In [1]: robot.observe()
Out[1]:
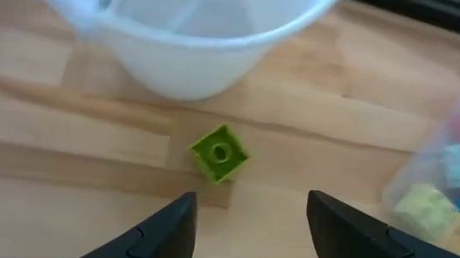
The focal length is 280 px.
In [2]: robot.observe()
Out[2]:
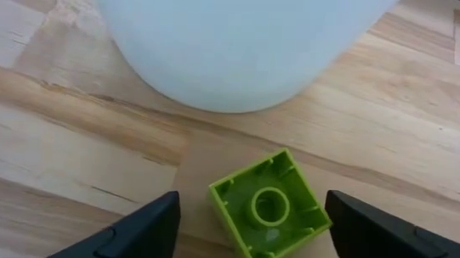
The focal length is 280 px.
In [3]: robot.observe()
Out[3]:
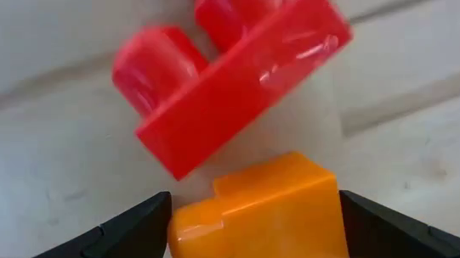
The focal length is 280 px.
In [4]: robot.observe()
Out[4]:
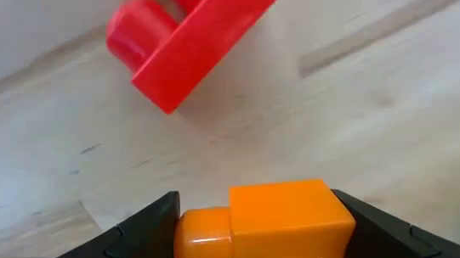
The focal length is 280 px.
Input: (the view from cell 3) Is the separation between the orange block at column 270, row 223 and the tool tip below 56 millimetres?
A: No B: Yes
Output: B
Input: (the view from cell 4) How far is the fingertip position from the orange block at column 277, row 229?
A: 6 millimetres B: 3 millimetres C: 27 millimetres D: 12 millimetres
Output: C
